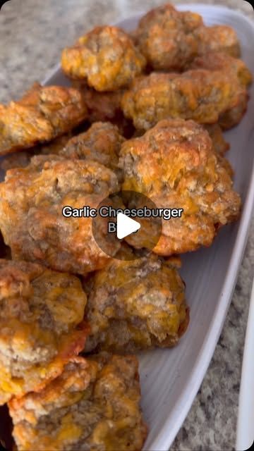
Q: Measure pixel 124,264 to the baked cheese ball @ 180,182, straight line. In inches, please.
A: Close to 1.4 inches.
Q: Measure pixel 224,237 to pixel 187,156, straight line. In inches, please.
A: Close to 1.5 inches.
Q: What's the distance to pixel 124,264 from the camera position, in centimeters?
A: The depth is 27.6 centimeters.
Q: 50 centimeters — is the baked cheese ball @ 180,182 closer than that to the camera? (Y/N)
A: Y
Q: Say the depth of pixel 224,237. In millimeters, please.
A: Approximately 298 millimeters.
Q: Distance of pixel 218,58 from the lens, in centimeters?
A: Maybe 33.7 centimeters.
